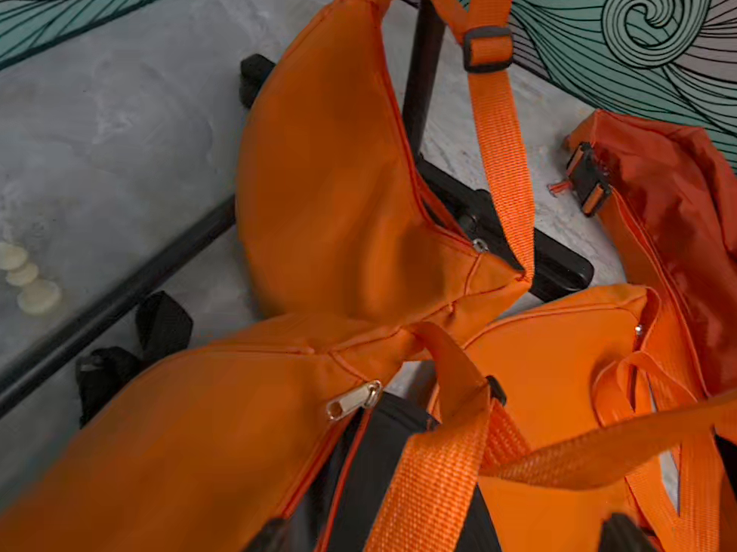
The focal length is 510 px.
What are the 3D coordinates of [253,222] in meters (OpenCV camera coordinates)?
(-0.082, -0.039, 0.395)

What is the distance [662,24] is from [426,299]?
504 mm

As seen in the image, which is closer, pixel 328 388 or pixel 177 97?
pixel 328 388

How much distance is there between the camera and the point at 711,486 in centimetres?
34.3

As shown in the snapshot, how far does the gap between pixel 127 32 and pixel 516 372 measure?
1.730 ft

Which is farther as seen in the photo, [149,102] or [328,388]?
[149,102]

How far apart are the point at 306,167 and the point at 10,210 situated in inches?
9.64

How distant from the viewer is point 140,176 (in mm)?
481

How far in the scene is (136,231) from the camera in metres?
0.450

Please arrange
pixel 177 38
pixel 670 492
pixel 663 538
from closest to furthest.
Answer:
pixel 663 538, pixel 670 492, pixel 177 38

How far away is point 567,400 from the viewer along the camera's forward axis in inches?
14.41

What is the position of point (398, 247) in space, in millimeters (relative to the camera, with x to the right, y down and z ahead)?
(24, -19, 365)

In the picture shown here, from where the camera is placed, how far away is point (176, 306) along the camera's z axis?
1.264 ft

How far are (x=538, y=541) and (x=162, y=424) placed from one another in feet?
0.782

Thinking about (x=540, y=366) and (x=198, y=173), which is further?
(x=198, y=173)

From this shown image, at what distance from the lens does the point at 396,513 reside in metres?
0.175

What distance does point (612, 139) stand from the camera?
49.5 cm

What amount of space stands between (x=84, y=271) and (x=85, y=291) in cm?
1.8

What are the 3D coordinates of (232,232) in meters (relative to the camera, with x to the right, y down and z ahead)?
(-0.111, -0.036, 0.453)

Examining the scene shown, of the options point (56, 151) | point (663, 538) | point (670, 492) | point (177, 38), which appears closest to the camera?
point (663, 538)

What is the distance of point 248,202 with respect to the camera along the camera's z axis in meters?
0.397

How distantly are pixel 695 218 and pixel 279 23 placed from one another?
1.662 ft

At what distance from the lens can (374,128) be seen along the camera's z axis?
377 millimetres
